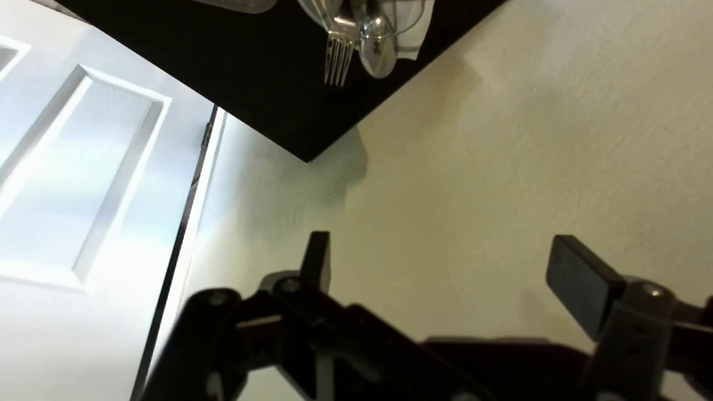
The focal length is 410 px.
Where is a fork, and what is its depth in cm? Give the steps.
Location: (342, 34)
Edges: (327, 41), (355, 44)
Apparent size = √((355 - 327)² + (44 - 41)²) = 28 px
Actual size ≈ 2.5 cm
Distance = focal length × actual size / apparent size = 410 × 2.5 / 28 = 36.6 cm
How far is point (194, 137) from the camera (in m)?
1.146
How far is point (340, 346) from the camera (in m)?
0.087
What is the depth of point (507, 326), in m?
0.298
